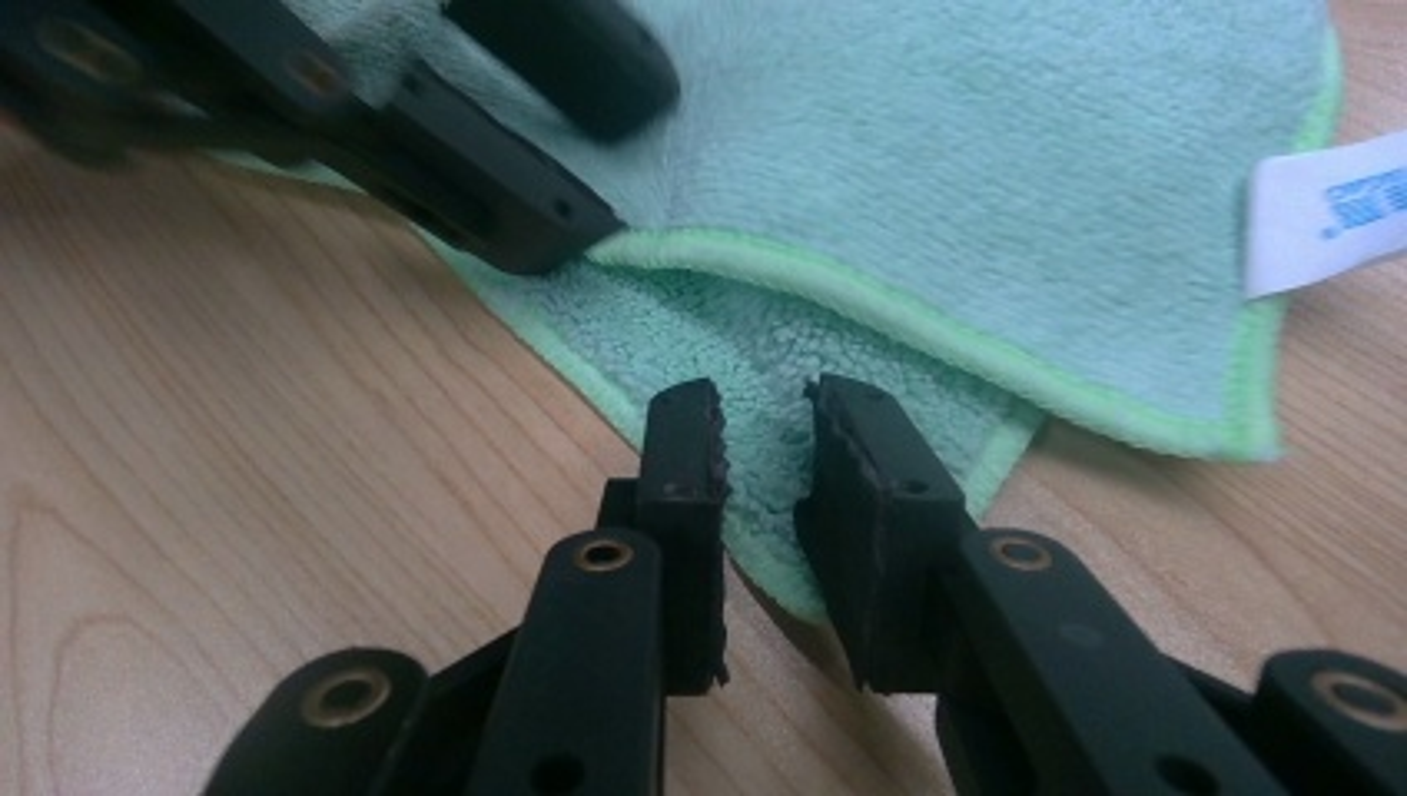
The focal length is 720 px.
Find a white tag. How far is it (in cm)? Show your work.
Pixel: (1325, 194)
Endpoints: (1314, 153), (1337, 271)
Size in the image = √((1337 − 1314)² + (271 − 153)²) = 120 px
True size ≈ 1.7 cm
Depth = focal length × true size / size in the image = 720 × 1.7 / 120 = 10.2 cm
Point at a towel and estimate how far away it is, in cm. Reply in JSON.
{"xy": [924, 197], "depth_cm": 11.1}
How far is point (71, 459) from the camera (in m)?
0.129
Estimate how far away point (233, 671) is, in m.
0.109
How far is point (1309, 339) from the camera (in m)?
0.114
